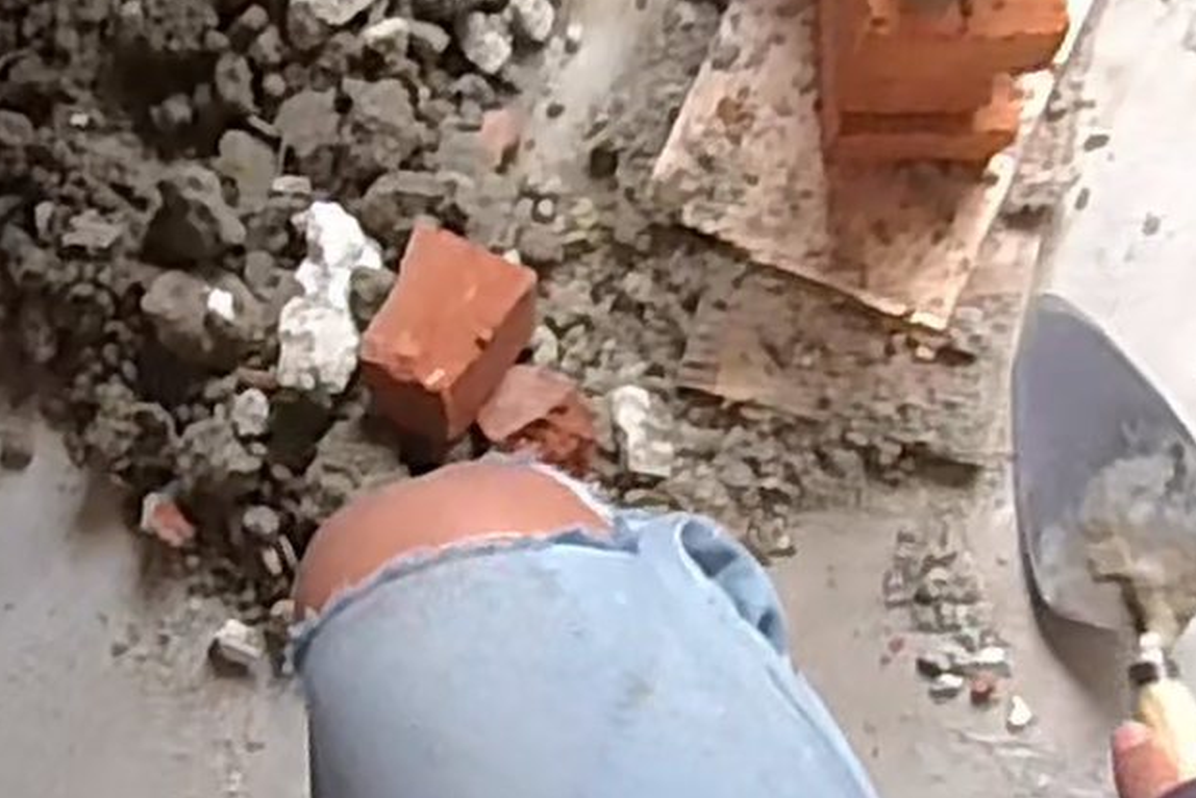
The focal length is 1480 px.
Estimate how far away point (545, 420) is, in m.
0.652
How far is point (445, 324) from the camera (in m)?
0.639
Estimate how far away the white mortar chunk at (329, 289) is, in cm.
67.4
